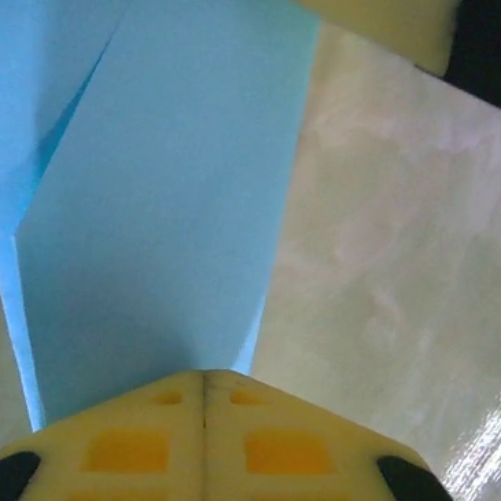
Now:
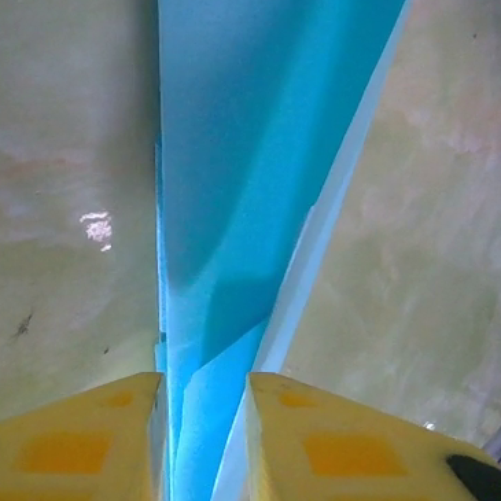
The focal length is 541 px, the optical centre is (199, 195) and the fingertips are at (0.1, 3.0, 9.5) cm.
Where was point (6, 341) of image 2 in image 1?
out of view
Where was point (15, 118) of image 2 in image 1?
out of view
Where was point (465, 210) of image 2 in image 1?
[477, 215]
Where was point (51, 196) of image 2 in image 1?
out of view
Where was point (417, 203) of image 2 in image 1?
[412, 226]
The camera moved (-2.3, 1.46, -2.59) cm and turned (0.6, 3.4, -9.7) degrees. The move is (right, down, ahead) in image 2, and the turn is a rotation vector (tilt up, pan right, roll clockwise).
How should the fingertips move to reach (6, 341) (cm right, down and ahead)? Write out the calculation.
Match in image 1: out of view, so can't triangulate
Depth ≈ 8.8 cm
Right of the camera = (x - centre x) · depth / focal length = (6 - 199) · 8.8 / 541 = -3.1 cm
Down from the camera = (y - centre y) · depth / focal length = (341 - 195) · 8.8 / 541 = 2.4 cm
Offset = (right, down, depth) - fingertips = (-3.1, 2.4, 8.8) - (0.1, 3.0, 9.5) = (-3.2, -0.6, -0.7) cm
Between the fingers? maybe
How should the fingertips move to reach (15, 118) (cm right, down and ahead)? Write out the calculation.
Match in image 1: out of view, so can't triangulate
Depth ≈ 7.9 cm
Right of the camera = (x - centre x) · depth / focal length = (15 - 199) · 7.9 / 541 = -2.7 cm
Down from the camera = (y - centre y) · depth / focal length = (118 - 195) · 7.9 / 541 = -1.1 cm
Offset = (right, down, depth) - fingertips = (-2.7, -1.1, 7.9) - (0.1, 3.0, 9.5) = (-2.8, -4.1, -1.6) cm
Between the fingers? no
